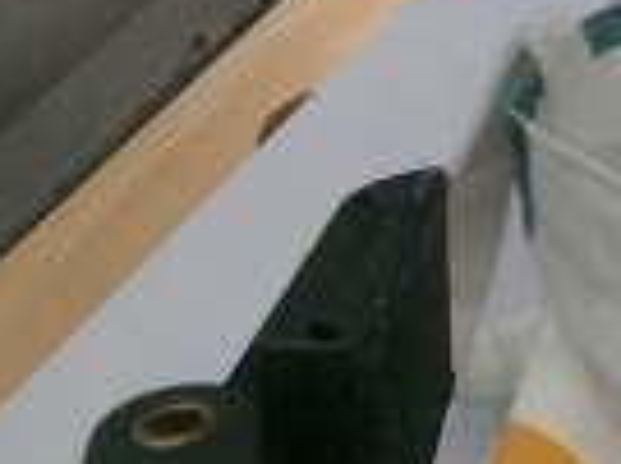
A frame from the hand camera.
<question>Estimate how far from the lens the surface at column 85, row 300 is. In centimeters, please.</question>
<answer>46.0cm</answer>
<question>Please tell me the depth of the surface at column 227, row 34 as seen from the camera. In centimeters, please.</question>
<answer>160.0cm</answer>
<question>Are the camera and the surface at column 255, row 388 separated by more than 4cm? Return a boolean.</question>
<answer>true</answer>
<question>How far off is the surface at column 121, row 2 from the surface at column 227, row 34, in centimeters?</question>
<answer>26.0cm</answer>
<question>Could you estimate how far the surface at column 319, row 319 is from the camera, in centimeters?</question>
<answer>7.7cm</answer>
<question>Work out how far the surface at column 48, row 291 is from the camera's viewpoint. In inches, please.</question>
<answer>18.7in</answer>
